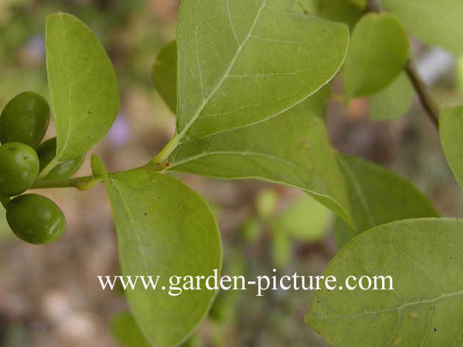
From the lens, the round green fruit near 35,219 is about 13.8 cm away.
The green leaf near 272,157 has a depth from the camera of 14.8 cm.
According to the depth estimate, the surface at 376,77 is 17.8 cm from the camera.
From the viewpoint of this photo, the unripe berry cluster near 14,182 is 13.7 cm away.
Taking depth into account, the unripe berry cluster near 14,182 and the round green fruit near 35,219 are 0.7 cm apart.
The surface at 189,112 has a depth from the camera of 14.2 cm.
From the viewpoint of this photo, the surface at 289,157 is 15.0 cm away.
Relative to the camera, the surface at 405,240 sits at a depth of 13.8 cm.
